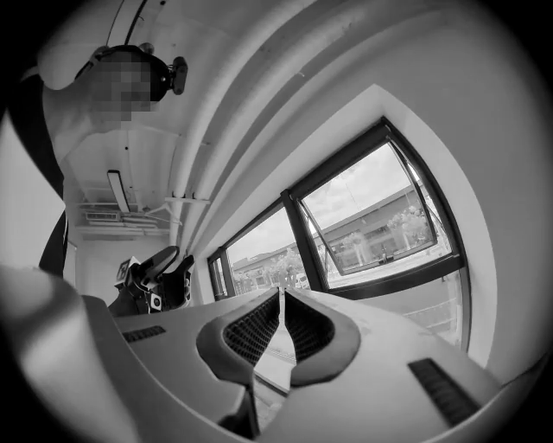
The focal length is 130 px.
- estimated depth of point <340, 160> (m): 0.7
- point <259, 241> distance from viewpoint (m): 1.5
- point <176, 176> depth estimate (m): 0.8
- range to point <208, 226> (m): 1.7
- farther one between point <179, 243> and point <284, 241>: point <179, 243>
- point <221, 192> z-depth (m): 1.2
